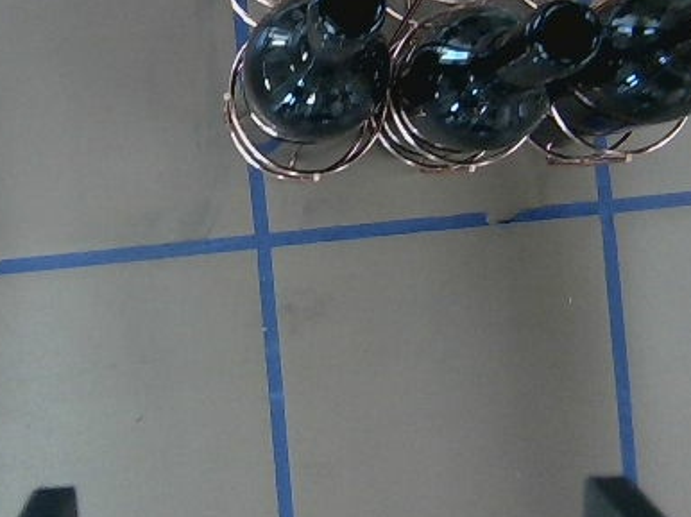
Q1. Who's closer to the camera, the point at [255, 183] or the point at [577, 54]?
A1. point at [577, 54]

Q2. Depth-wise, the point at [140, 494] or the point at [52, 496]: which comes first?
A2. point at [52, 496]

Q3. Which is the more distant of the point at [97, 151] and the point at [679, 61]?
A3. point at [97, 151]

Q4. Depth reading at the point at [303, 11] (metres)? Digits only.
A4. 0.376

